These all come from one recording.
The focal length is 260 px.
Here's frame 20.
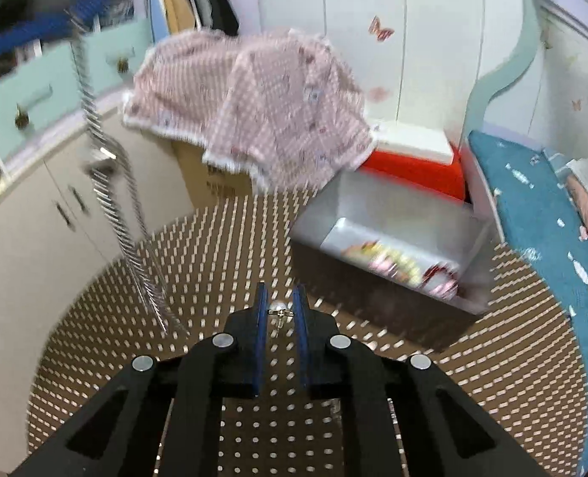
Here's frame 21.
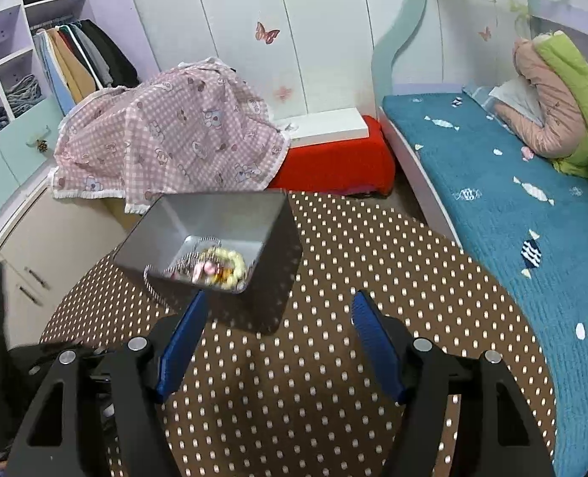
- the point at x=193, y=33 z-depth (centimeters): 95.9
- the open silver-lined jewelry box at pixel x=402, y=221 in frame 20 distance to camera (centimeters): 22.5
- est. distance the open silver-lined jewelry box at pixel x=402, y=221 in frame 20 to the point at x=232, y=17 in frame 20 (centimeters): 131.7
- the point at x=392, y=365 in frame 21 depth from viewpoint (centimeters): 7.1
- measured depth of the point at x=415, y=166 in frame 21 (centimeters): 83.4
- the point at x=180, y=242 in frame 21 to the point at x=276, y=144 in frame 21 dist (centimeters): 94.6
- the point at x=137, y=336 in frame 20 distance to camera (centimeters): 18.8
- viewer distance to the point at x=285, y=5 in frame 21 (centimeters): 87.5
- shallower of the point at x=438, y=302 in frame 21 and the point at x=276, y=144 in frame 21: point at x=438, y=302 in frame 21
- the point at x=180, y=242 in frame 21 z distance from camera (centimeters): 27.9
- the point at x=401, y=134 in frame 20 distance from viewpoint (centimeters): 110.7
